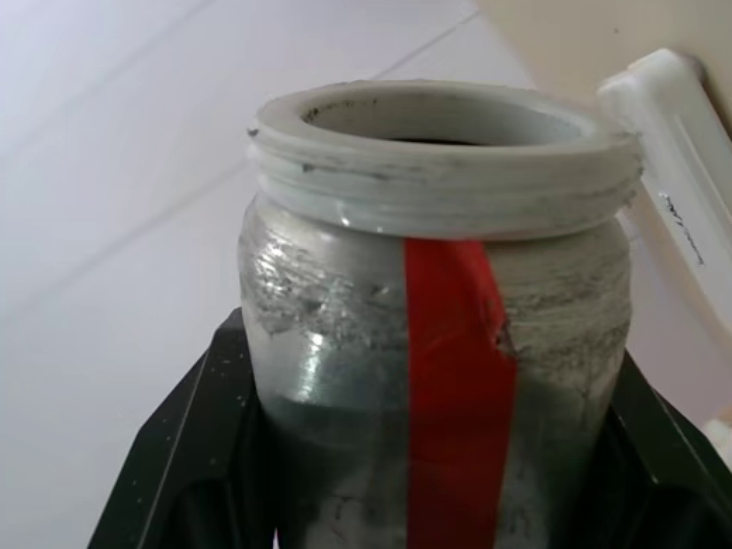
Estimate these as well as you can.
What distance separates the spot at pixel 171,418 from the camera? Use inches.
2.5 in
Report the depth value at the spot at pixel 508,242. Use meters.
0.055 m
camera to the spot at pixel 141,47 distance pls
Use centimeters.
73.1 cm
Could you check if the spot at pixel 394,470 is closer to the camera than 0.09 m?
yes
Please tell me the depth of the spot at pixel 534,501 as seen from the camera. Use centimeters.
6.3 cm
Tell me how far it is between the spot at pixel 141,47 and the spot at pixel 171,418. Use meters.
0.790 m
